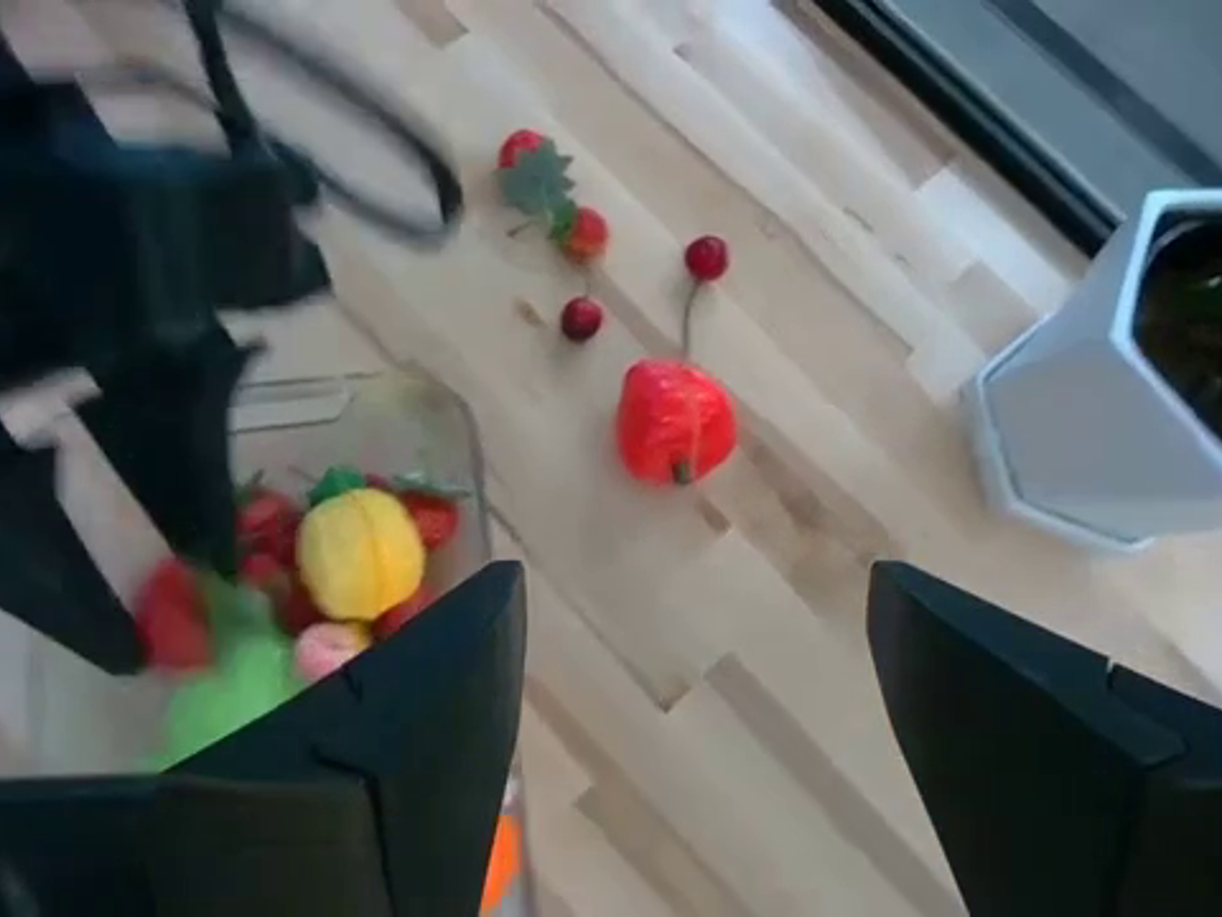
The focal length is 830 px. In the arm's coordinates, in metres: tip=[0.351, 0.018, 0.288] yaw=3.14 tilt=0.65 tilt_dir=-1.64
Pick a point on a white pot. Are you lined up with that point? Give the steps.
White pot: at (1154, 383)
Where the gripper would land if lowered vertically: (630, 669)
Offset right in the image: about 0.189 m
Offset up in the image: about 0.099 m
Image right, in the arm's axes = (cos(yaw), sin(yaw)) = (cos(3.14), sin(3.14)) = (-1.000, 0.002)
Image up, in the arm's axes = (-sin(yaw), cos(yaw)) = (-0.002, -1.000)
Move = offset right * image right + offset up * image up = 0.189 * (-1.000, 0.002) + 0.099 * (-0.002, -1.000) = (-0.189, -0.099) m
Goal = tip + move = (0.351, 0.018) + (-0.189, -0.099) = (0.162, -0.081) m
Length of the move = sqrt((-0.189)^2 + (-0.099)^2) = 0.213 m
Lined up (within 0.02 m)? 0.213 >= 0.02, so no
